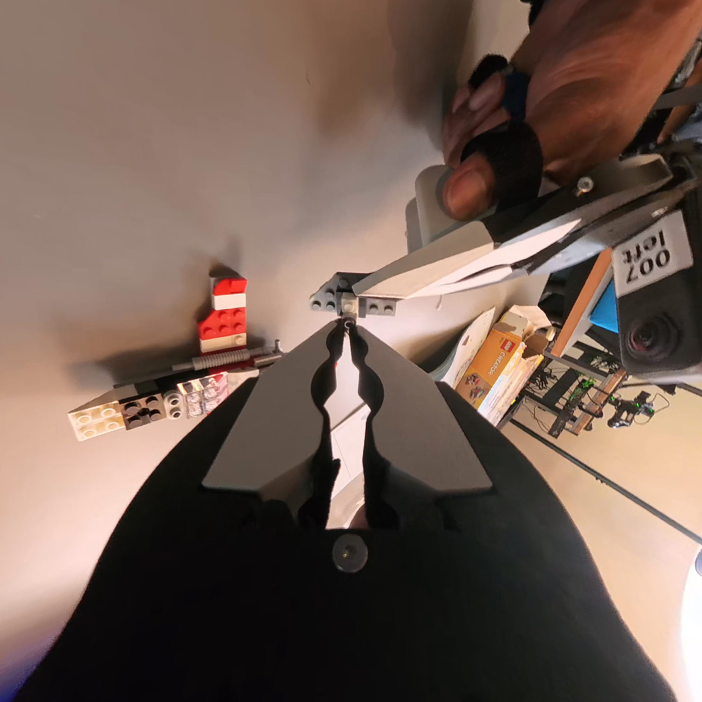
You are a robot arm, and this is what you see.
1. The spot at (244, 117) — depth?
About 5.0 inches.
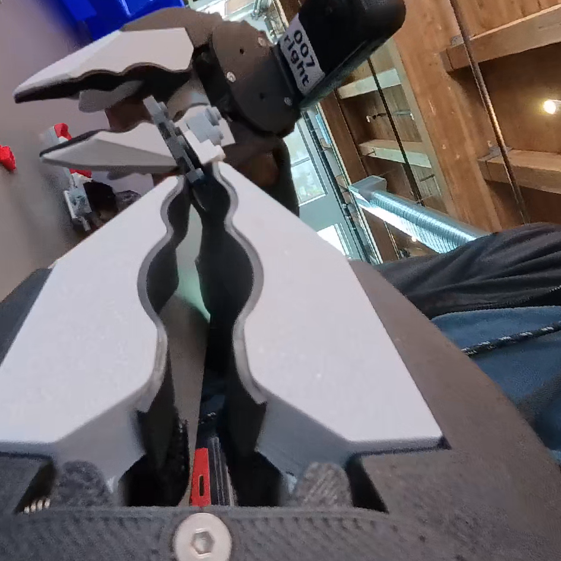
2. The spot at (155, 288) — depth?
About 3.8 inches.
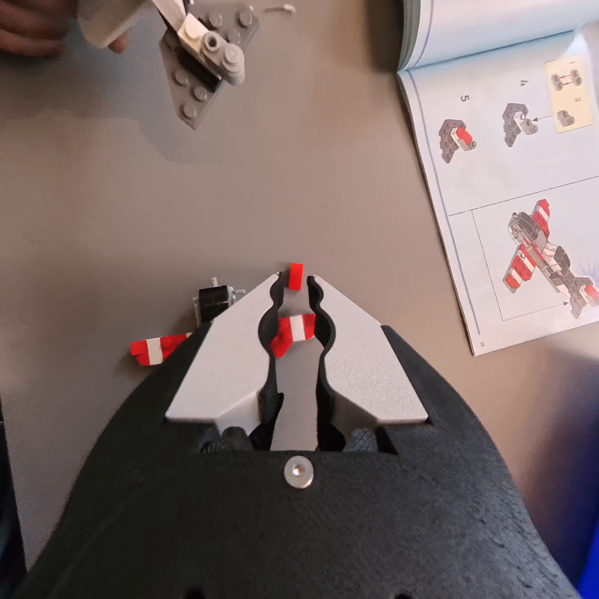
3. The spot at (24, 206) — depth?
About 6.2 inches.
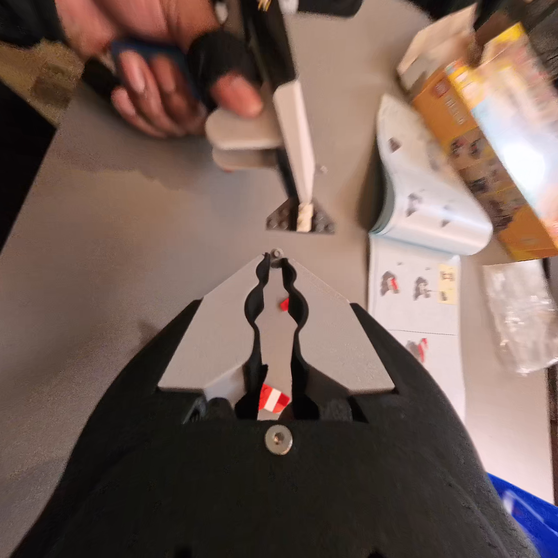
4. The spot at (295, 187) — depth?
About 6.3 inches.
